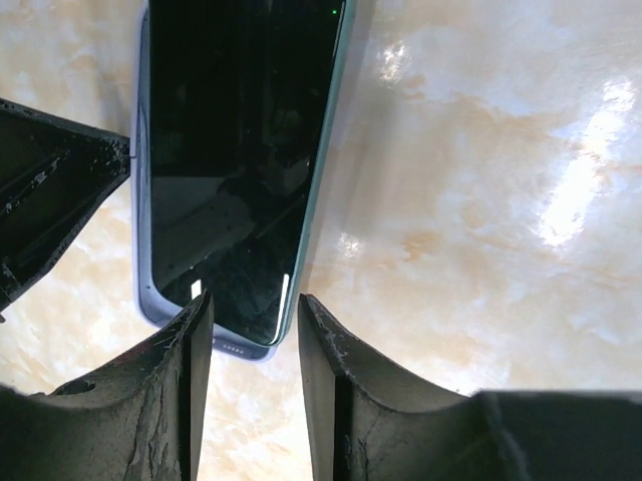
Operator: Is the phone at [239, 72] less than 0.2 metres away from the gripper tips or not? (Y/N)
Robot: Y.
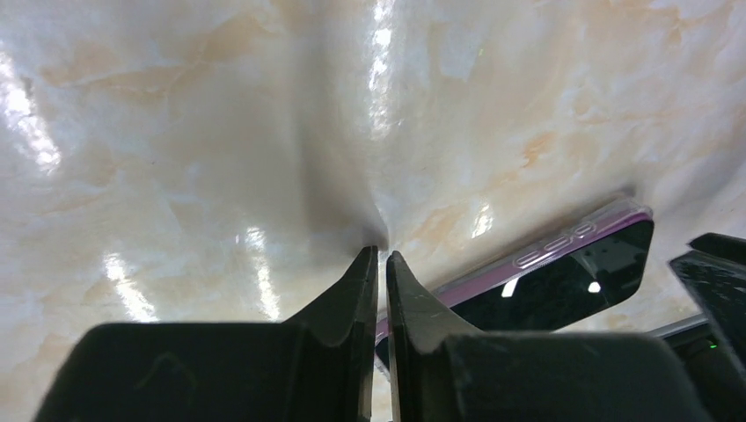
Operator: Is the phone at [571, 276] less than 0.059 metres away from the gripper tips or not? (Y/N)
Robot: N.
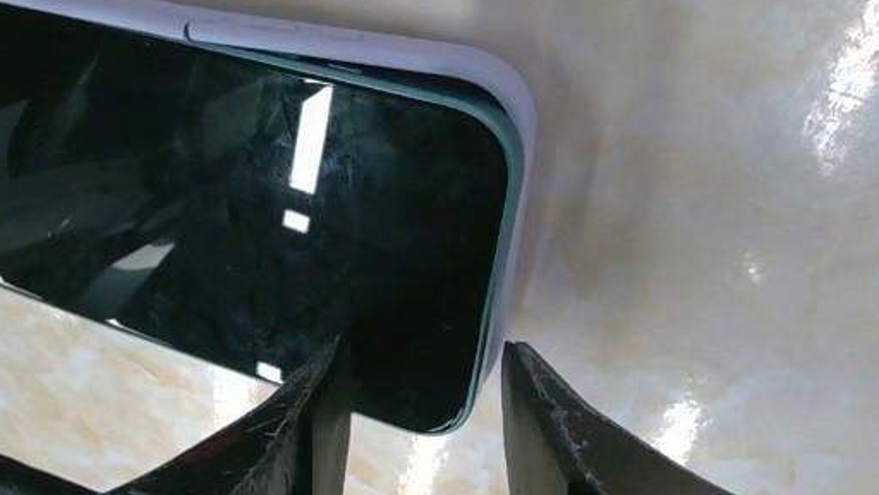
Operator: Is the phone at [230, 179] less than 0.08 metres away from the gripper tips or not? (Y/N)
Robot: Y.
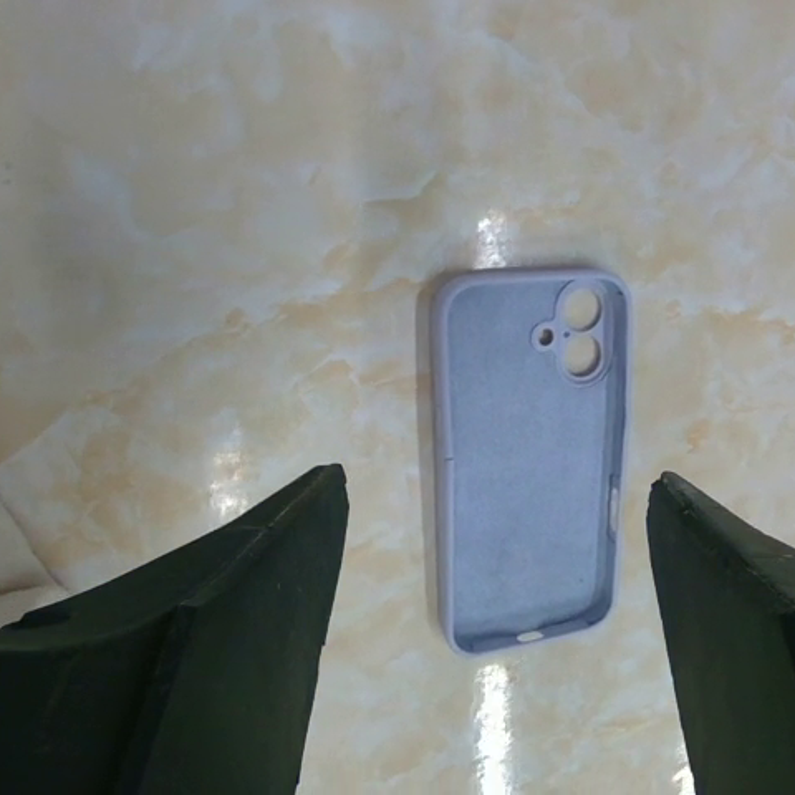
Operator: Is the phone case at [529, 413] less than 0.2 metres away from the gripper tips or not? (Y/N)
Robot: Y.
